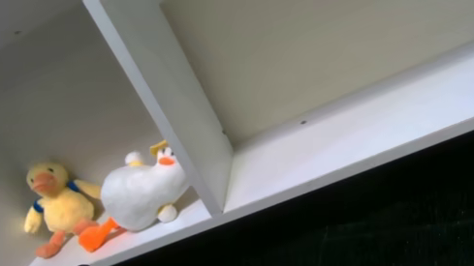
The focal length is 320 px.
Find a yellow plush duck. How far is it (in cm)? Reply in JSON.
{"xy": [64, 207], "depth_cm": 44.3}
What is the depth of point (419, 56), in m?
0.45
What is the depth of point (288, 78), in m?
0.46
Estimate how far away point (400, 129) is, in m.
0.31
